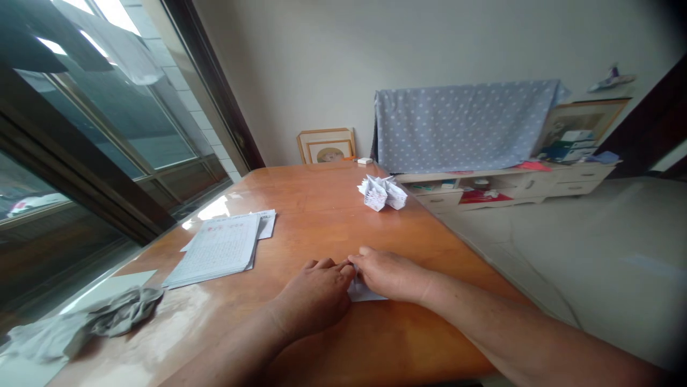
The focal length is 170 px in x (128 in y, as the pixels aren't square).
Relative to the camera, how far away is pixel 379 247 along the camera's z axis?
0.40 metres

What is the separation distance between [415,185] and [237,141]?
1503 mm

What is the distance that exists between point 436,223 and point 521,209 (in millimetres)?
2039

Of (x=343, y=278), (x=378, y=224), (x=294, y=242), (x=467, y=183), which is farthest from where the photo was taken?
(x=467, y=183)

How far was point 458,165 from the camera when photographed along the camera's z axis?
5.086 ft

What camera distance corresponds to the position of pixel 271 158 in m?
1.51

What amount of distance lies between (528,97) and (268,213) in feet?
6.41

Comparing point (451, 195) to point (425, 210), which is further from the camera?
point (451, 195)

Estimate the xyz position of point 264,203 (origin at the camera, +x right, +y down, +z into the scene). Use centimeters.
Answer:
(-31.6, 2.9, 67.5)

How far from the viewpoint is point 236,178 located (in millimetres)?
1394

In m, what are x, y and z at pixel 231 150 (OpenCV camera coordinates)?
(-0.806, -0.449, 1.214)

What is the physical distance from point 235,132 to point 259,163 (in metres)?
0.32

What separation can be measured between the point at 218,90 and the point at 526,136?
2296 millimetres

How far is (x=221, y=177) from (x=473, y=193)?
424.5cm

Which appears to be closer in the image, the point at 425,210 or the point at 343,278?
the point at 343,278

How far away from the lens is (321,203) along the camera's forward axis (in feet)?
2.05

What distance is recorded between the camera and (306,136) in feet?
4.89

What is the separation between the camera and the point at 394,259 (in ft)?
0.89

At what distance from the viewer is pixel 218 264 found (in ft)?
1.24

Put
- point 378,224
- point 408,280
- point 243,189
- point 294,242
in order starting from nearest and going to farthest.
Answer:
point 408,280 < point 294,242 < point 378,224 < point 243,189

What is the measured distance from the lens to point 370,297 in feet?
0.90

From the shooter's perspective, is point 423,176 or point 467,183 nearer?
point 423,176

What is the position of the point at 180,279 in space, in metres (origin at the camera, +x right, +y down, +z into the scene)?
(-0.343, 0.224, 0.357)
